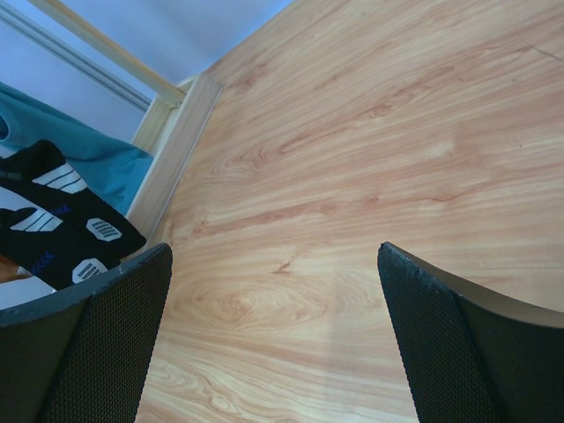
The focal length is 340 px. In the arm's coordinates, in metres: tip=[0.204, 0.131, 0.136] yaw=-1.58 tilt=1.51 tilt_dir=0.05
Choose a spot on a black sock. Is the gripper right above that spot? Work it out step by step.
Black sock: pixel (55, 253)
Going straight down, the gripper lands at: (410, 324)
Offset right in the picture ~ -0.409 m
Offset up in the picture ~ 0.149 m
Picture right, in the arm's axes = (cos(yaw), sin(yaw)) = (cos(-1.58), sin(-1.58)) = (-0.009, -1.000)
Picture up, in the arm's axes = (-sin(yaw), cos(yaw)) = (1.000, -0.009)
Move = offset right * picture right + offset up * picture up = -0.409 * (-0.009, -1.000) + 0.149 * (1.000, -0.009) = (0.153, 0.408) m
Goal = tip + move = (0.204, 0.131) + (0.153, 0.408) = (0.357, 0.539) m
Distance to move = sqrt(0.153**2 + 0.408**2) = 0.436 m
Lined up (within 0.02 m)? 0.436 >= 0.02, so no
